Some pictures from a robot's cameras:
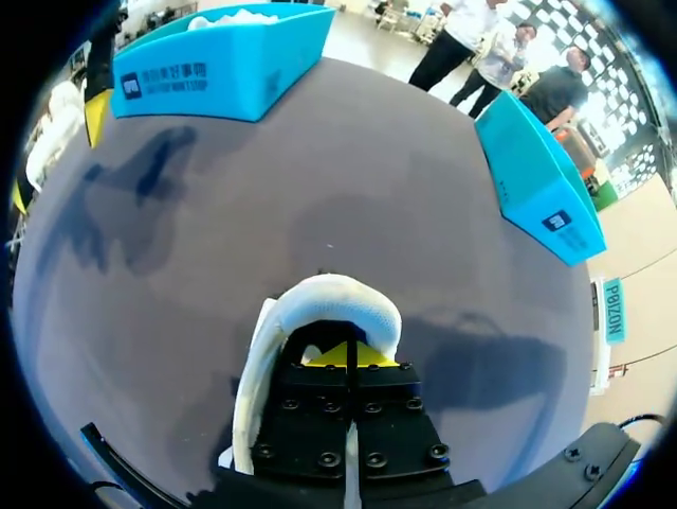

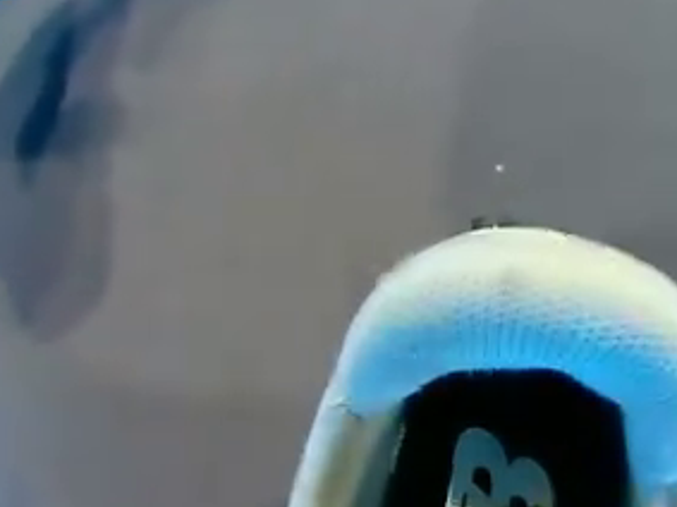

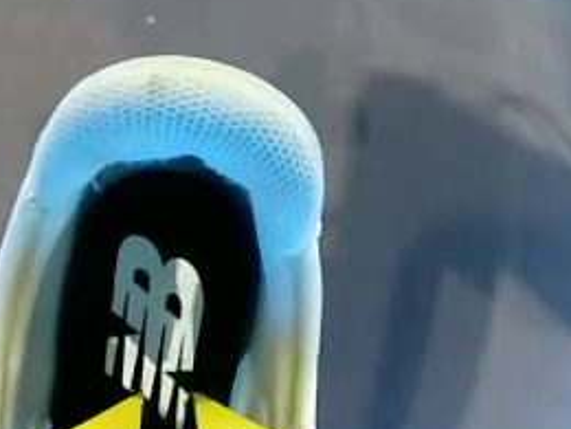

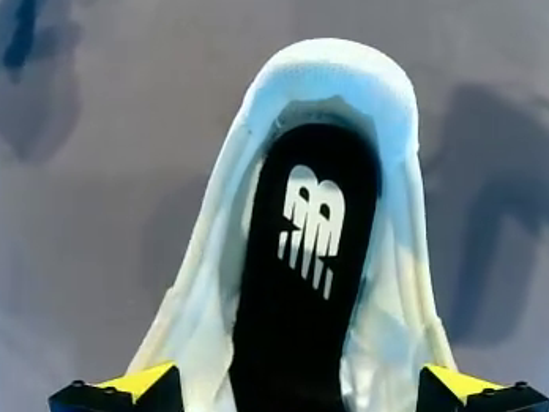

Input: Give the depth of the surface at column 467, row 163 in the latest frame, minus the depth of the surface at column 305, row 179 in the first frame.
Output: -3.1 cm
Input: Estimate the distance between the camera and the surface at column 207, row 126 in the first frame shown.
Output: 21.0 cm
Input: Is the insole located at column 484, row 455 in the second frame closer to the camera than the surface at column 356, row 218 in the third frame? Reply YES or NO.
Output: YES
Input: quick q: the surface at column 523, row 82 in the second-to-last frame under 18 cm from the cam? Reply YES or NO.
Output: NO
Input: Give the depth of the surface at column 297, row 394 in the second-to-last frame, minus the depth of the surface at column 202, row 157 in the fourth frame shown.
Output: -9.5 cm
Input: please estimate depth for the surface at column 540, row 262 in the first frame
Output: 32.8 cm
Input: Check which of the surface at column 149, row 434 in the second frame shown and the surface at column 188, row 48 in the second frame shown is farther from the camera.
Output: The surface at column 188, row 48 in the second frame shown
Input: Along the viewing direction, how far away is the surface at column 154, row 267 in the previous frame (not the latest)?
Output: 10.9 cm
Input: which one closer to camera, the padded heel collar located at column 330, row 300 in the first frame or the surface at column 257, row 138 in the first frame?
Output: The padded heel collar located at column 330, row 300 in the first frame
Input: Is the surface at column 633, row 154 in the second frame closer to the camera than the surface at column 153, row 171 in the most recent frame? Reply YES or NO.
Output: YES
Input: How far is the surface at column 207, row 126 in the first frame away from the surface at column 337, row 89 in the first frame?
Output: 22.8 cm
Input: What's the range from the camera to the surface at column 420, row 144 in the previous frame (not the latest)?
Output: 21.5 cm
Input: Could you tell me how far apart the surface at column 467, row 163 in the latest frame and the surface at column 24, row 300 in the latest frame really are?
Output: 33.1 cm
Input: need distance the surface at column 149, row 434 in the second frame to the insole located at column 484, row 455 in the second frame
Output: 12.7 cm
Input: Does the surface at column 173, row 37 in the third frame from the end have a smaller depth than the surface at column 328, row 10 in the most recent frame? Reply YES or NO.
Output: NO
